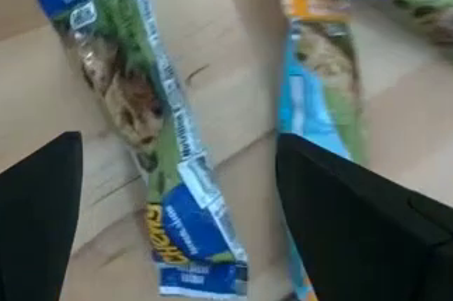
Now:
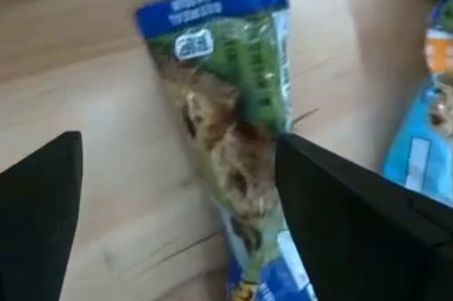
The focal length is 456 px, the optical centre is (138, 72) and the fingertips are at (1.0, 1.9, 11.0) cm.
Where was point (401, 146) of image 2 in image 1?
[285, 86]
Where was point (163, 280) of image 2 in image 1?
[101, 218]
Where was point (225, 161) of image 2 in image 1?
[116, 103]
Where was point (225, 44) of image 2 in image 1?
[104, 10]
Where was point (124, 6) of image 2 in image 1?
out of view
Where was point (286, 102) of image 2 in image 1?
[155, 48]
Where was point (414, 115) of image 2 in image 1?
[287, 57]
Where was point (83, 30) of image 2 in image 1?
[0, 15]
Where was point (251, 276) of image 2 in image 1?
[153, 197]
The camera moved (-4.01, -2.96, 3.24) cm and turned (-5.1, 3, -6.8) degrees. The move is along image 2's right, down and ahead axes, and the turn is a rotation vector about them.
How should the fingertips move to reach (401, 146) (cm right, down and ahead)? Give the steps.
Same point in image 1: (285, 86)
Lens distortion: small
Without the rotation = (285, 86) rotated by (5.1, -3, 6.8) degrees = (259, 61)
Disparity in x = 259 - 401 = -142 px
Pixels from centre = 259 - 138 = 121 px
Depth = (focal length * move right - pixels from centre * move ahead) / disparity = (456 * (-4.01) - 121 * 3.24) / (-142) = (-1828.56 - 392.04) / (-142) = -2220.6 / (-142) = 15.6 cm
Right of the camera = (x - centre x) * depth / focal length = (401 - 138) * 15.6 / 456 = 9.0 cm
Down from the camera = (y - centre y) * depth / focal length = (146 - 72) * 15.6 / 456 = 2.5 cm
From the fingertips = (right, down, depth) - fingertips = (9.0, 2.5, 15.6) - (1.0, 1.9, 11.0) = (8.0, 0.6, 4.6) cm
If I closed now, would that point be between the fingertips? no
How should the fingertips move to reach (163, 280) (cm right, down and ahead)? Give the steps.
Same point in image 1: (101, 218)
Lens distortion: small
Without the rotation = (101, 218) rotated by (5.1, -3, 6.8) degrees = (64, 169)
Disparity in y = 169 - 280 = -111 px
Pixels from centre = 169 - 72 = 97 px
Depth = (focal length * move down - pixels from centre * move ahead) / disparity = (456 * (-2.96) - 97 * 3.24) / (-111) = (-1349.76 - 314.28) / (-111) = -1664.04 / (-111) = 15.0 cm
Right of the camera = (x - centre x) * depth / focal length = (163 - 138) * 15.0 / 456 = 0.8 cm
Down from the camera = (y - centre y) * depth / focal length = (280 - 72) * 15.0 / 456 = 6.8 cm
From the fingertips = (right, down, depth) - fingertips = (0.8, 6.8, 15.0) - (1.0, 1.9, 11.0) = (-0.2, 4.9, 4.0) cm
If I closed now, would that point be between the fingertips? no
